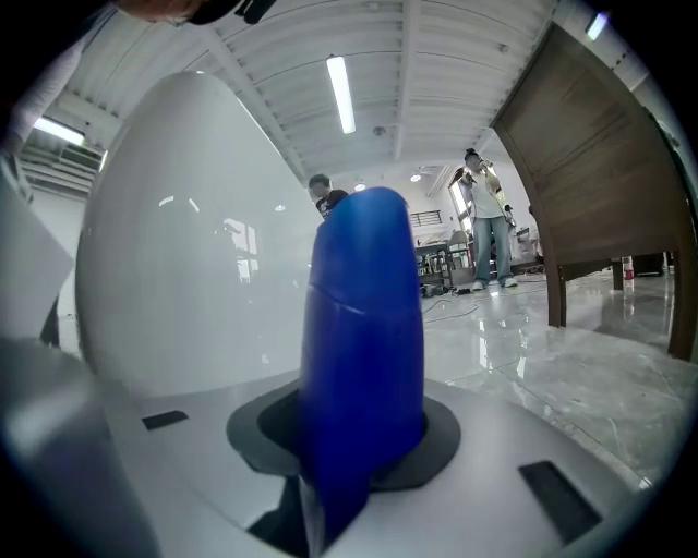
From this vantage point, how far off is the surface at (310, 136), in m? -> Maybe 2.240 meters.
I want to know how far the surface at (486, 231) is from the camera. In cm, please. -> About 147.4 centimeters from the camera.
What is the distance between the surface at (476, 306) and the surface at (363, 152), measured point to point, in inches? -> The distance is about 137.1 inches.
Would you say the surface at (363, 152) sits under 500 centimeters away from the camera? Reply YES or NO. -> YES.
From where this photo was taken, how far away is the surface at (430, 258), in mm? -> Close to 2946 millimeters.
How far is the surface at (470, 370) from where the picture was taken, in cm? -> Maybe 29.6 centimeters.
